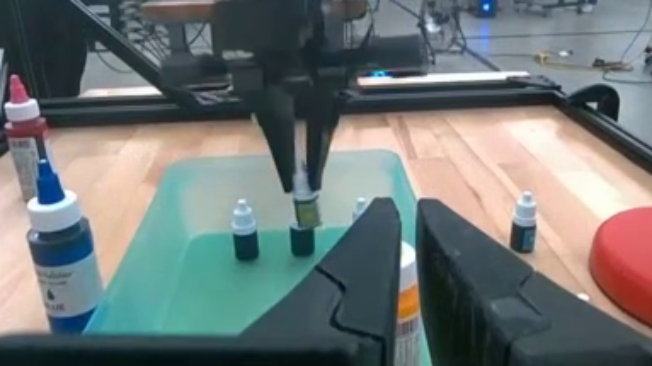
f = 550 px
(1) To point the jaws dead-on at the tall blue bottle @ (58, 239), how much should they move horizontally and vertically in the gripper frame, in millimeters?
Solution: left by 161 / down by 86
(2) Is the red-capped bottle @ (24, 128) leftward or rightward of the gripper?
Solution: left
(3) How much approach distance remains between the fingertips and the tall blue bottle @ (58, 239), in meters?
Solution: 0.15
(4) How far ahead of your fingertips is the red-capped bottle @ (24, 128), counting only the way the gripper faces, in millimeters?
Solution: 263
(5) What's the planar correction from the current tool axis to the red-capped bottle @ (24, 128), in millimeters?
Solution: left by 238 / down by 65
